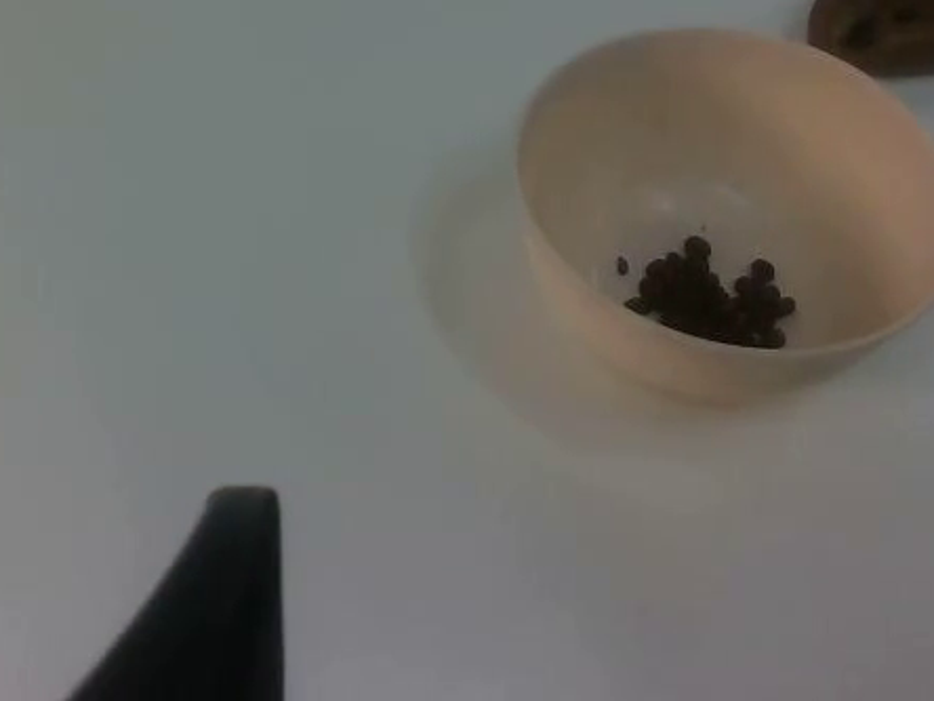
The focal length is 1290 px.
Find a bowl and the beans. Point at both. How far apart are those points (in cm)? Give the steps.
Bowl: at (813, 146), depth ≈ 47.3 cm
Beans: at (707, 293), depth ≈ 45.9 cm
Gap in the image plane ≈ 6.8 cm
Depth gap = 47.3 - 45.9 = 1.4 cm
Straight-line distance = √(gap in the image plane² + depth gap²) = √(6.8² + 1.4²) = 6.9 cm
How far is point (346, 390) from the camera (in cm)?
45.2
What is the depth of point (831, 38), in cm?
53.6
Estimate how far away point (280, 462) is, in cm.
43.4
